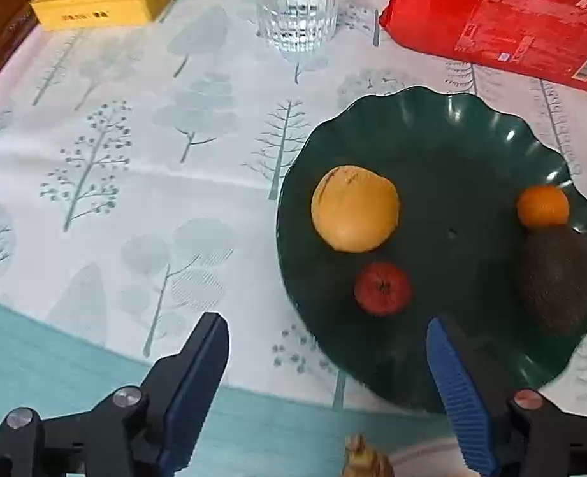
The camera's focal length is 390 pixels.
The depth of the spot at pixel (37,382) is 23.3 cm.
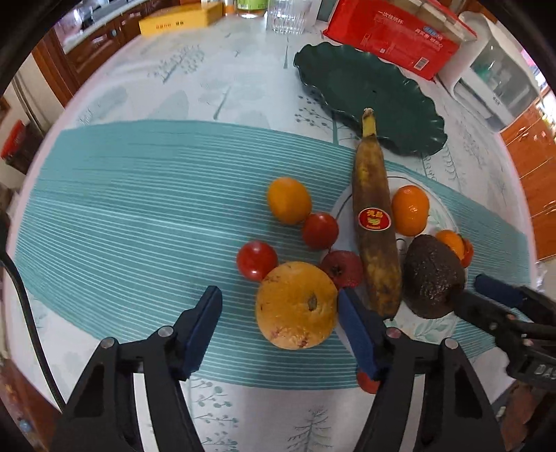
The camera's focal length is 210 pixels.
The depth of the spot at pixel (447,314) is 12.4 cm.
